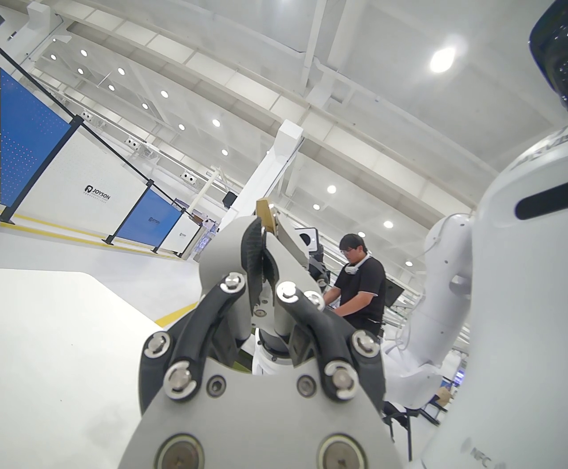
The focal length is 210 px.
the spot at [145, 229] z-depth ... 12.2 ft
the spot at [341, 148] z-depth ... 12.7 ft
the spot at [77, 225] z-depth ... 8.2 ft
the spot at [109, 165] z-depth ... 8.0 ft
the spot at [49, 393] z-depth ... 0.8 ft
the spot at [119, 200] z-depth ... 9.4 ft
